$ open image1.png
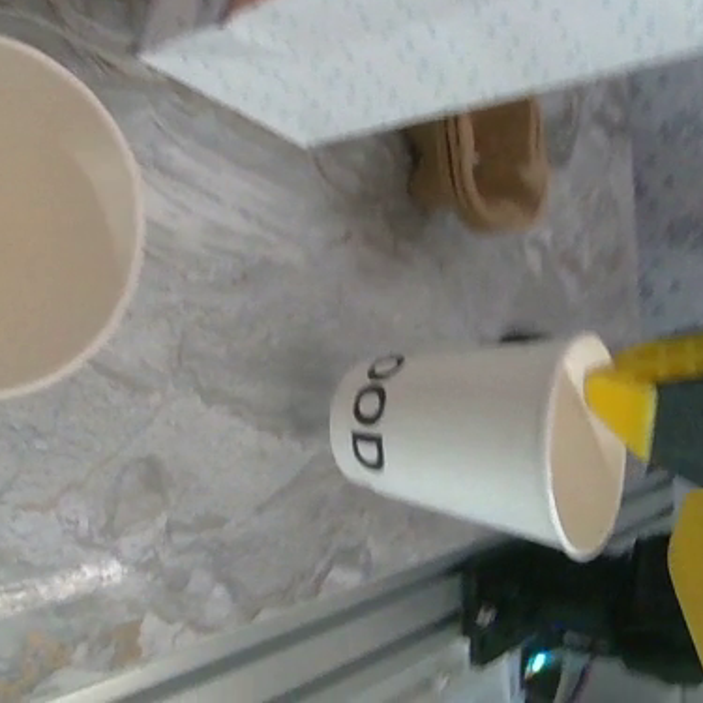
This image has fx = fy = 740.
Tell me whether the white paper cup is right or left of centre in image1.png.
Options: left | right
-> right
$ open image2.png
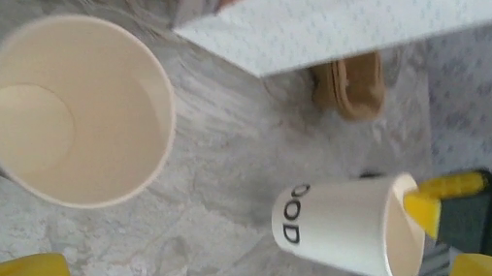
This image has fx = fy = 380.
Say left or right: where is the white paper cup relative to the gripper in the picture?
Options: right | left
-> right
